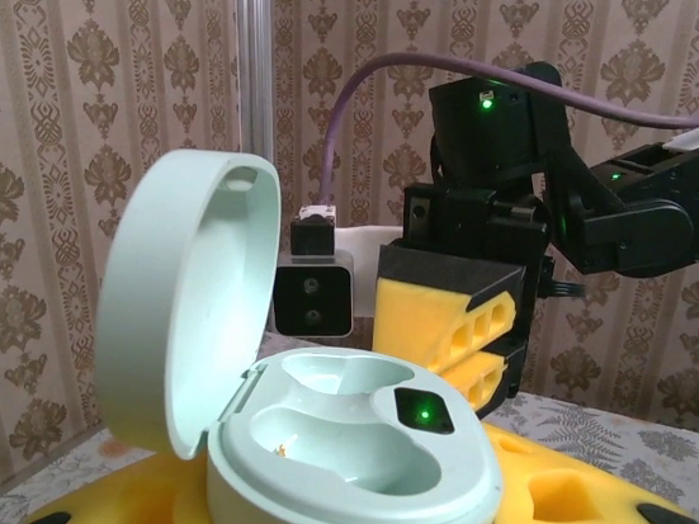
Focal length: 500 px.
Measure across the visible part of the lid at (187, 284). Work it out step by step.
Real span ≈ 4.7 cm
Endpoints: (157, 451), (211, 153)
Apparent span = √((211 − 157)² + (451 − 153)²) = 303 px
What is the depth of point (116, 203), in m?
0.616
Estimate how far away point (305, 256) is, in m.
0.255
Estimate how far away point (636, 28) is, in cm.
58.3
